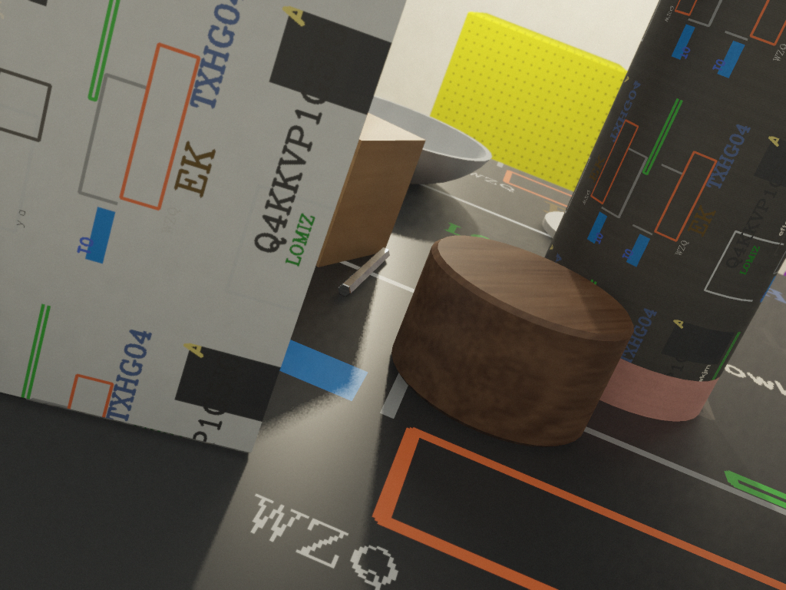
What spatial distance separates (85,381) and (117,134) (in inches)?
1.92

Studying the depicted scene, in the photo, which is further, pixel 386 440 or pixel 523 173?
pixel 523 173

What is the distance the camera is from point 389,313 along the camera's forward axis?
269 millimetres

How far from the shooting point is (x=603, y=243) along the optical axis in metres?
0.258

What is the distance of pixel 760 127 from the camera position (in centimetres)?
23.2

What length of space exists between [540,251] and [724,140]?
16.9 centimetres

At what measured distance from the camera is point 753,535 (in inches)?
8.63

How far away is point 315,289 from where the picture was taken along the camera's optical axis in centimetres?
26.6

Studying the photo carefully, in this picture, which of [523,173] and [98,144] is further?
[523,173]

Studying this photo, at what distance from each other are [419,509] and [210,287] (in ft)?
0.207

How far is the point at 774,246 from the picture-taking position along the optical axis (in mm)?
250

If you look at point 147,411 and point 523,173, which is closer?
point 147,411

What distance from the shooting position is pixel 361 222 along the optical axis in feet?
0.967

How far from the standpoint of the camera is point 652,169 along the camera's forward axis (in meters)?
0.246

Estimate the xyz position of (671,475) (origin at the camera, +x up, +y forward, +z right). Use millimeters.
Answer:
(-49, 234, 75)

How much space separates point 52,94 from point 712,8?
0.175 m

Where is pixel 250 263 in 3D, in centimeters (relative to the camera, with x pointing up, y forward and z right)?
(0.6, 15.8, -2.6)
